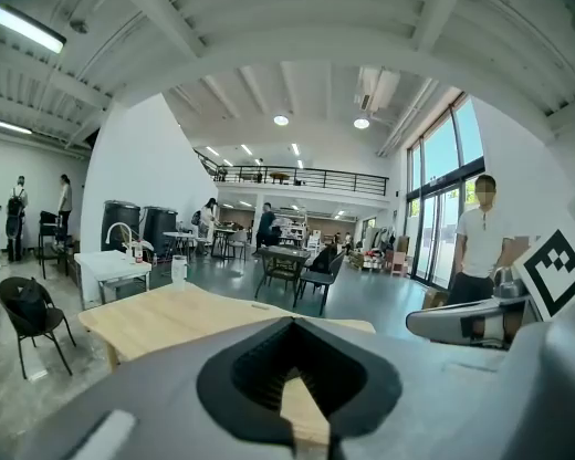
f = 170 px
how far the table @ (161, 316) from the spot at pixel (376, 276)
(Unit: metres)
Around 4.44 meters
Depth of the table @ (161, 316) from the viewer? (Unit: metres)
Around 0.64 meters
How do the spot at pixel (427, 244) and the spot at pixel (344, 311) compare, which is closer to the camera?
The spot at pixel (344, 311)
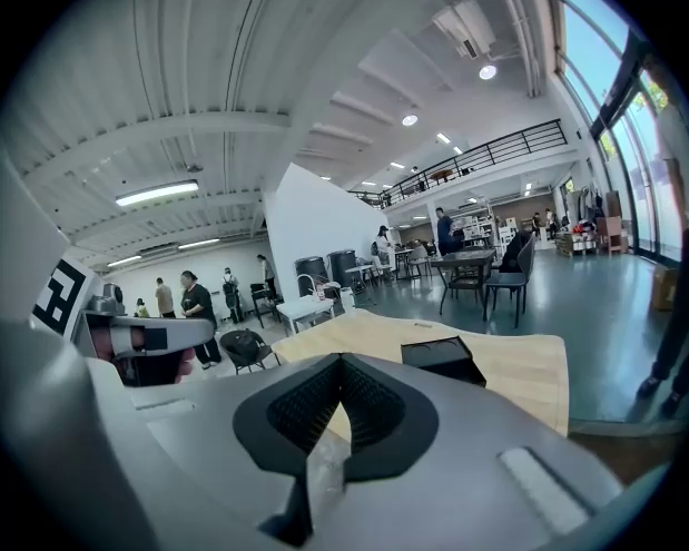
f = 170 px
how far the black box @ (442, 358) from the spot at pixel (377, 252)
(Unit: metres)
Around 4.03 meters
Depth of the black box @ (442, 358) from the viewer? (Unit: metres)
Around 0.48 meters
How do the spot at pixel (308, 145) and the spot at pixel (190, 234) compare, which is closer to the camera?
The spot at pixel (190, 234)
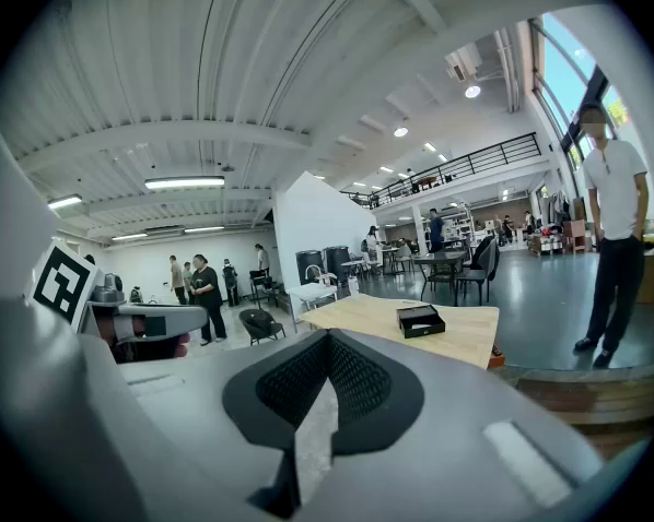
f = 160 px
how far the table @ (470, 332) from the box @ (419, 320)
(Unit: metres)
Around 0.29 meters
Depth of the table @ (470, 332) from the viewer? (Unit: metres)
Around 0.66 meters
How do the spot at pixel (462, 276) and the box @ (419, 320) compare, which is closer to the camera?
The box @ (419, 320)
